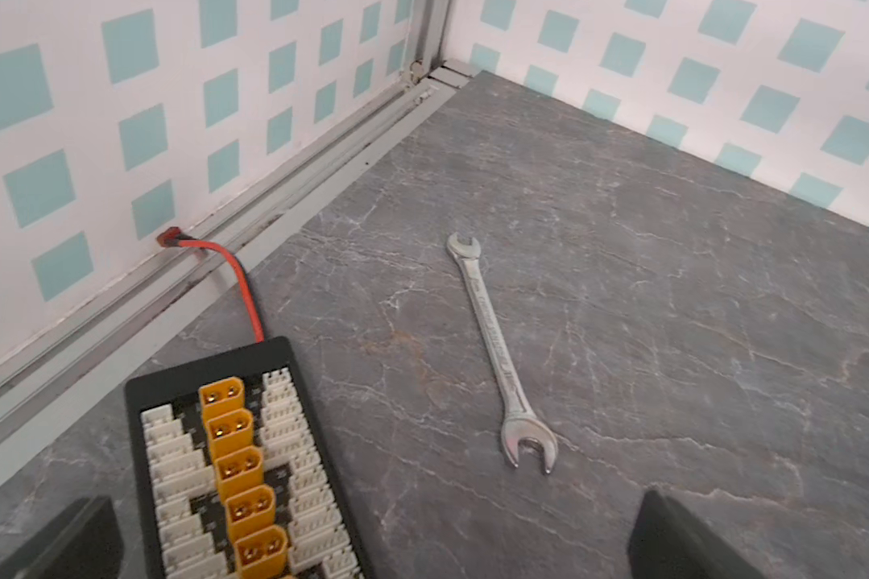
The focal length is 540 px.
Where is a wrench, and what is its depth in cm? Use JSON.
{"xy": [502, 360], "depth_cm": 25.7}
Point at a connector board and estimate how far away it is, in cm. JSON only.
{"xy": [258, 543], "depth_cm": 16.9}
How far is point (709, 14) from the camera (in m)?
0.42
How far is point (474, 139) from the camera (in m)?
0.40
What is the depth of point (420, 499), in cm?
20.7
